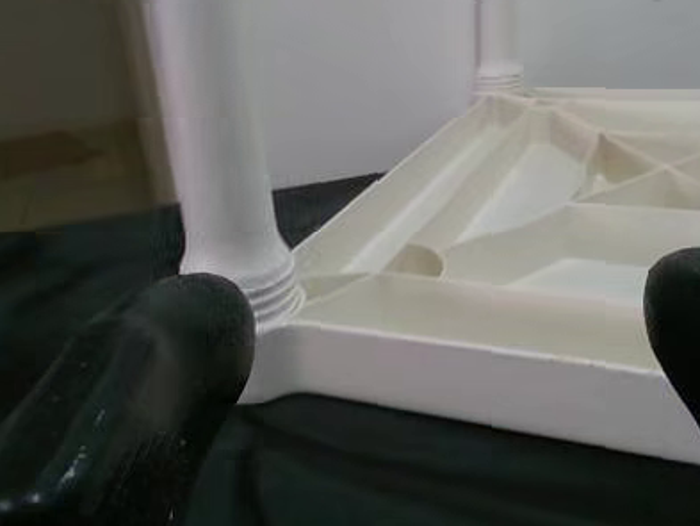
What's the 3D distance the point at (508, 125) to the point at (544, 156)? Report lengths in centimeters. Roughly 6.6cm in a straight line.
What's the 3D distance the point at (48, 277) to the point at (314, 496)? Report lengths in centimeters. Roughly 27.8cm in a straight line.
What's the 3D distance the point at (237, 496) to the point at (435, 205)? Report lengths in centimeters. Roughly 25.2cm in a straight line.
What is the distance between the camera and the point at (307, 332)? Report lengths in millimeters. I'd say 321mm.
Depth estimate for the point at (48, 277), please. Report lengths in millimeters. About 479mm.
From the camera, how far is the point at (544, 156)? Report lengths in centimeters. Around 57.2cm.
